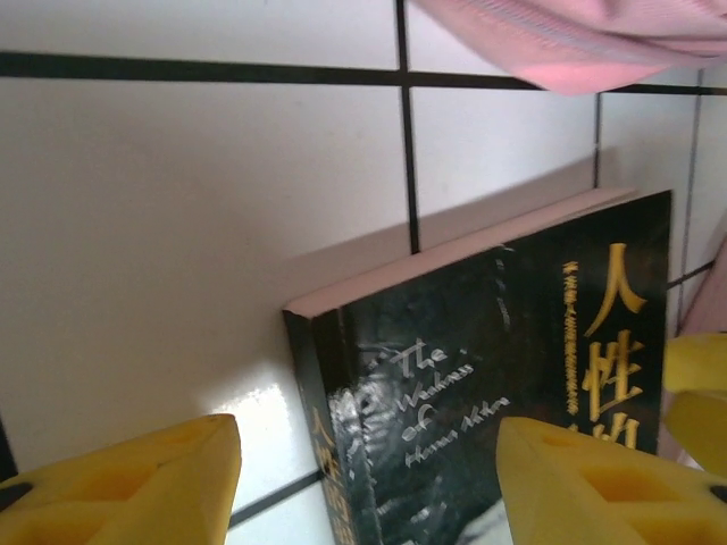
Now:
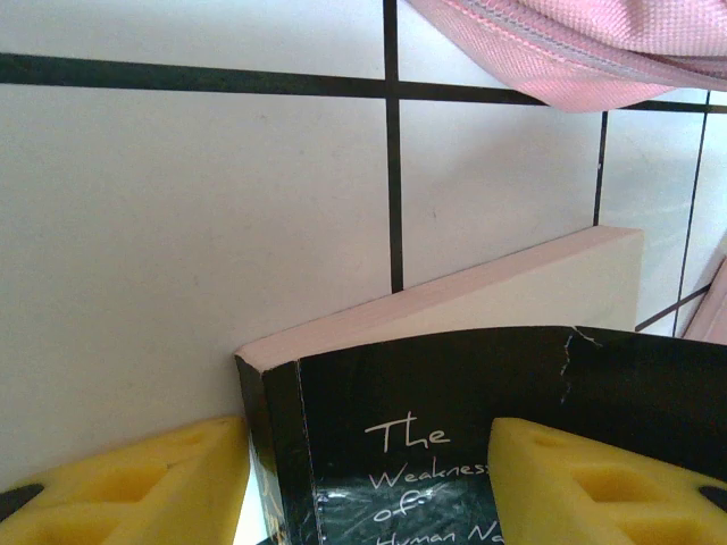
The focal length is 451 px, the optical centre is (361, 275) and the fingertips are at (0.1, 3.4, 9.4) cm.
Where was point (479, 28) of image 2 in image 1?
[479, 21]
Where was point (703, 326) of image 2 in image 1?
[708, 300]
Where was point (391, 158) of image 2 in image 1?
[406, 138]
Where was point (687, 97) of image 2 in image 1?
[677, 79]
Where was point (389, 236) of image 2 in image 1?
[406, 207]
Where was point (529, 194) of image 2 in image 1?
[532, 169]
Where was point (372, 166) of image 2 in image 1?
[389, 145]
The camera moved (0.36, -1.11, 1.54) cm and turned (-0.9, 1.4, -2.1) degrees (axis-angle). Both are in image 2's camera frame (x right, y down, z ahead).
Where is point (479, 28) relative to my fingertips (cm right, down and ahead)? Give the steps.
Match in image 1: (479, 21)
Lens distortion: small
Without the rotation = (479, 21) rotated by (0.9, -1.4, 2.1) degrees = (478, 18)
Shift in y = 18 - 28 = -10 px
Pixels from centre = 18 - 275 = -257 px
Depth = (focal length × move down - pixels from centre × move ahead) / shift = (451 × (-1.11) - (-257) × 1.54) / (-10) = (-500.61 - (-395.78)) / (-10) = -104.83 / (-10) = 10.5 cm
Right of the camera = (x - centre x) × depth / focal length = (479 - 361) × 10.5 / 451 = 2.7 cm
Down from the camera = (y - centre y) × depth / focal length = (28 - 275) × 10.5 / 451 = -5.8 cm
Offset = (right, down, depth) - fingertips = (2.7, -5.8, 10.5) - (0.1, 3.4, 9.4) = (2.6, -9.2, 1.1) cm
Is that point where the fingertips would close? no
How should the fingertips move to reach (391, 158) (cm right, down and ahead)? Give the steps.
Match in image 1: (406, 138)
Lens distortion: small
Without the rotation = (406, 138) rotated by (0.9, -1.4, 2.1) degrees = (400, 132)
Shift in y = 132 - 158 = -26 px
Pixels from centre = 132 - 275 = -143 px
Depth = (focal length × move down - pixels from centre × move ahead) / shift = (451 × (-1.11) - (-143) × 1.54) / (-26) = (-500.61 - (-220.22)) / (-26) = -280.39 / (-26) = 10.8 cm
Right of the camera = (x - centre x) × depth / focal length = (391 - 361) × 10.8 / 451 = 0.7 cm
Down from the camera = (y - centre y) × depth / focal length = (158 - 275) × 10.8 / 451 = -2.8 cm
Offset = (right, down, depth) - fingertips = (0.7, -2.8, 10.8) - (0.1, 3.4, 9.4) = (0.6, -6.2, 1.4) cm
Is that point where the fingertips would close? no
